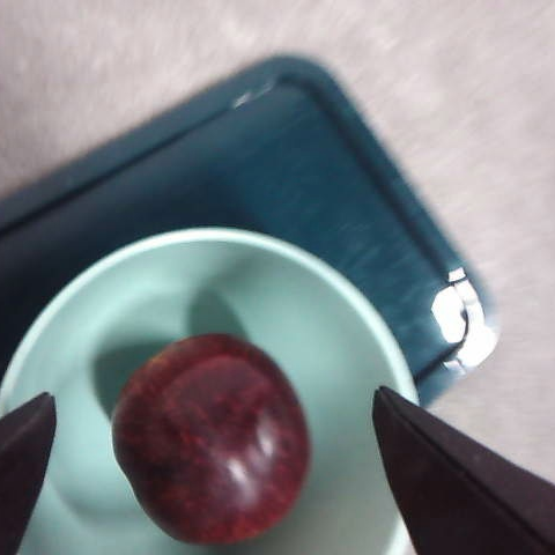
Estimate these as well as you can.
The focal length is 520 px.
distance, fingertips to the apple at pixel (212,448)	2.7cm.
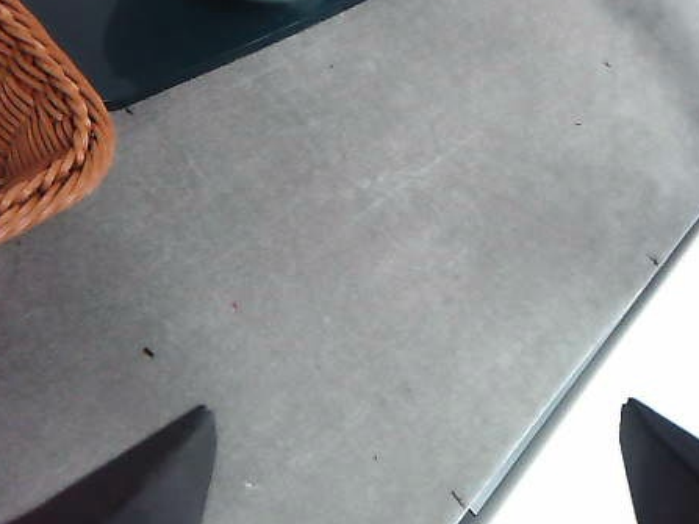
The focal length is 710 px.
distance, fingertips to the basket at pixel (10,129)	24.6cm.
